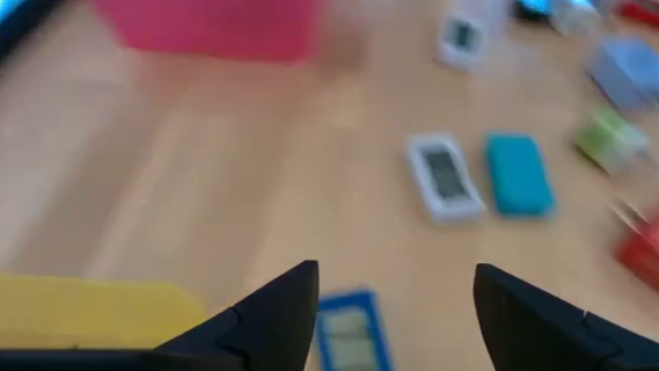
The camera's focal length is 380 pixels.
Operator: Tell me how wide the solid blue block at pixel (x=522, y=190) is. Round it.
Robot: Around 4 cm
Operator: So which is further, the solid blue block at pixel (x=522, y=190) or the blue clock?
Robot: The solid blue block
